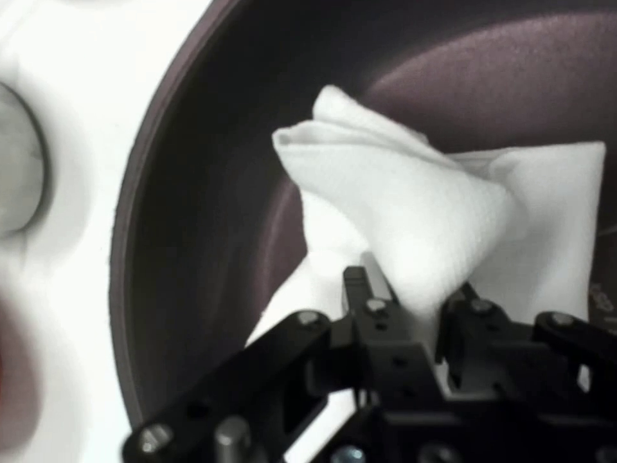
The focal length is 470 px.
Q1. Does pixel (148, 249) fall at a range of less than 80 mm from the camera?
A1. no

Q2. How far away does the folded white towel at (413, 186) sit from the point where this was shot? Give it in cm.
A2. 14.7

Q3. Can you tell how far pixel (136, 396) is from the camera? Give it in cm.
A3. 18.2

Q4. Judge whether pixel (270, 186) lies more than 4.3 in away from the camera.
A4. yes

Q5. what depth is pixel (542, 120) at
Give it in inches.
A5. 6.8

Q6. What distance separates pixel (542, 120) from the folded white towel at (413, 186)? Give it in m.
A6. 0.063

